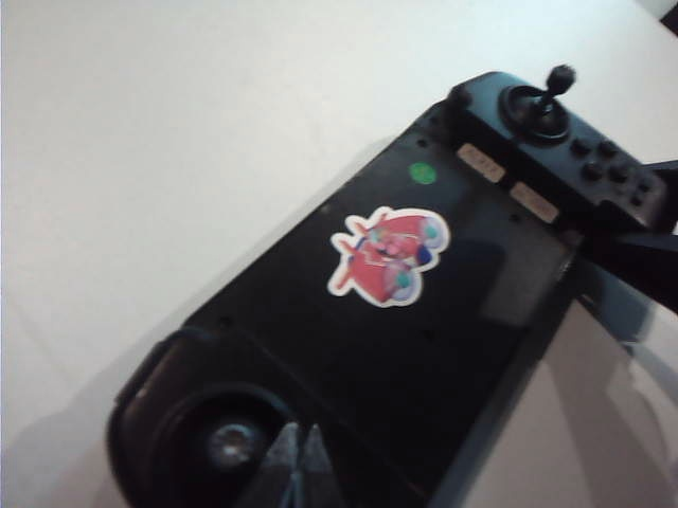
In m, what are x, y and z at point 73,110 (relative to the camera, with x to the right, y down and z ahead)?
(-0.097, -0.051, 0.171)

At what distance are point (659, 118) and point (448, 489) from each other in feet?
0.94

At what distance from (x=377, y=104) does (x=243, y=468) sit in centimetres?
17.4

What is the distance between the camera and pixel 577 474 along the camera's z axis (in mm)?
177

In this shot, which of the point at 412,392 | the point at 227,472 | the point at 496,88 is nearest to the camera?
the point at 227,472

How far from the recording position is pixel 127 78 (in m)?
0.18

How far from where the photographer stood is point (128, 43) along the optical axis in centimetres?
19.1

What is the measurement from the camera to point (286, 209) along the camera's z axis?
0.18m

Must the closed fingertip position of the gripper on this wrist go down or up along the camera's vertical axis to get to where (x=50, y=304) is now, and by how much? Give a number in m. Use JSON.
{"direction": "up", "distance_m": 0.023}

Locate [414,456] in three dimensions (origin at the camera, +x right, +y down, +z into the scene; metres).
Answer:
(0.017, 0.053, 0.126)

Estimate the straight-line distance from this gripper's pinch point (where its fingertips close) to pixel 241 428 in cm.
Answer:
2.4

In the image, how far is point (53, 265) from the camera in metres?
0.15

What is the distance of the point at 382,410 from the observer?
0.13m

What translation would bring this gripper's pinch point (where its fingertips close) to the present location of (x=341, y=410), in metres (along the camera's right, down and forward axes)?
(0.008, 0.003, 0.031)

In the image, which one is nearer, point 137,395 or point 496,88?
point 137,395

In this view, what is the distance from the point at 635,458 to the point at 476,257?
10.7cm

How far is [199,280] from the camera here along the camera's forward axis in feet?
0.53

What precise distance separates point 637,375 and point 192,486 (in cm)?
18.9

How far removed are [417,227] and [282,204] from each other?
0.177 feet

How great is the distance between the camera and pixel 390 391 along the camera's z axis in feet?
0.44

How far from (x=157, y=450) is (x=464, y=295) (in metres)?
0.10

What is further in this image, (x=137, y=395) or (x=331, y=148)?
(x=331, y=148)

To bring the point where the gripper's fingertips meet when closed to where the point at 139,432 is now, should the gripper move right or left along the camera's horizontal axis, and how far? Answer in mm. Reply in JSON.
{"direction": "left", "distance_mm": 37}

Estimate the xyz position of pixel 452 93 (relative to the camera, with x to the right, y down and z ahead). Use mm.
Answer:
(43, -66, 198)

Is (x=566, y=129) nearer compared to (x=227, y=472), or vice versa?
(x=227, y=472)

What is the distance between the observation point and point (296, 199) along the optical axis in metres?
0.19

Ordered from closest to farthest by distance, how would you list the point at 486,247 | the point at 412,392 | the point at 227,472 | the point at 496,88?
the point at 227,472 < the point at 412,392 < the point at 486,247 < the point at 496,88
